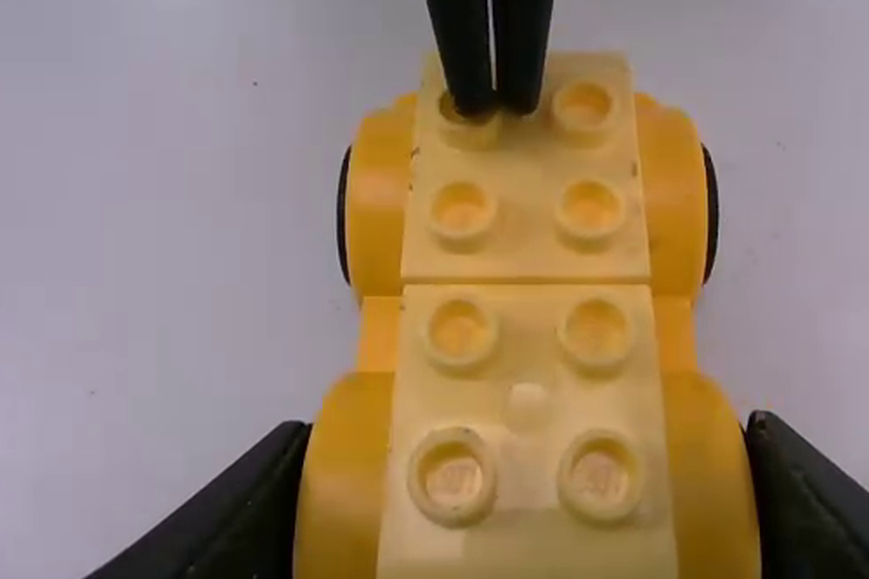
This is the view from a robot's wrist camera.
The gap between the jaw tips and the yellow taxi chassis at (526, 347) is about 2.3cm.
